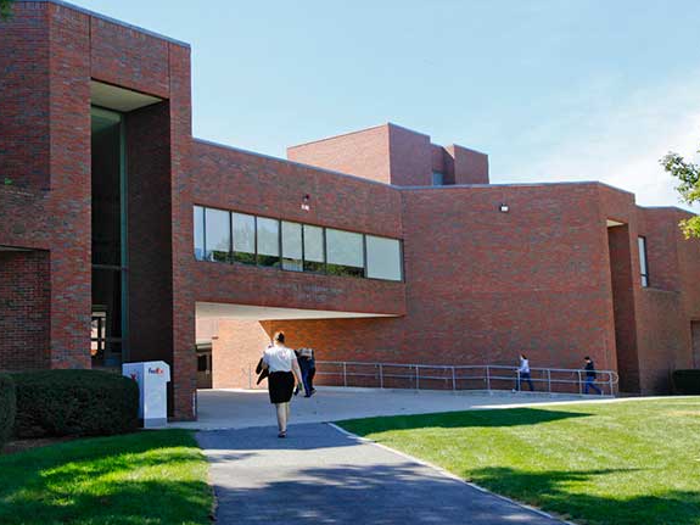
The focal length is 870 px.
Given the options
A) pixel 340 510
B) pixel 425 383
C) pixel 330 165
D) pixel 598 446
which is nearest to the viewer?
pixel 340 510

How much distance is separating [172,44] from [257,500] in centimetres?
1361

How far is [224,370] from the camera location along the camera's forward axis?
111ft

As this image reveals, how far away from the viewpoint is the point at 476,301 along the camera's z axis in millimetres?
29671

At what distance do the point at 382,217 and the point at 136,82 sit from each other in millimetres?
12340

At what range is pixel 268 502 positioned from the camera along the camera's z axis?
8.34 m

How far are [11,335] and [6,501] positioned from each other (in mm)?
9367

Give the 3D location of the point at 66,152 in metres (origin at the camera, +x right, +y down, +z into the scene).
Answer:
(-5.55, -2.14, 17.01)

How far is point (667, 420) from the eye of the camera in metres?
16.2

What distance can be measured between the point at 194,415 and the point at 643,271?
75.3 feet

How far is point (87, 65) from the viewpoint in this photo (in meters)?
17.6

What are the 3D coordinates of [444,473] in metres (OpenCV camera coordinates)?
(1.09, 2.43, 10.01)

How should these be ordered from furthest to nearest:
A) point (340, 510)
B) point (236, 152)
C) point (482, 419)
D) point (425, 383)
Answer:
point (425, 383)
point (236, 152)
point (482, 419)
point (340, 510)

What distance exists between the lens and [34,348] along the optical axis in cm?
1626

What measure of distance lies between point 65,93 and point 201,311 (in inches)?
421

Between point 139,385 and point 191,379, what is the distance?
264cm

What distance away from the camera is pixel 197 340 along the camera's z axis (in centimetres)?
3565

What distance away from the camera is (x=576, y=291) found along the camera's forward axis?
29525mm

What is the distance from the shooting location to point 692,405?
21.4m

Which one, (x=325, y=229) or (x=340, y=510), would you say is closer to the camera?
(x=340, y=510)

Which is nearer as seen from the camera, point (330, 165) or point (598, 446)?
point (598, 446)

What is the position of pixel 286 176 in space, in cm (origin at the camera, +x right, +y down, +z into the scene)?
(-188, -257, 2580)

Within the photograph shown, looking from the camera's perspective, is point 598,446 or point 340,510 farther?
point 598,446
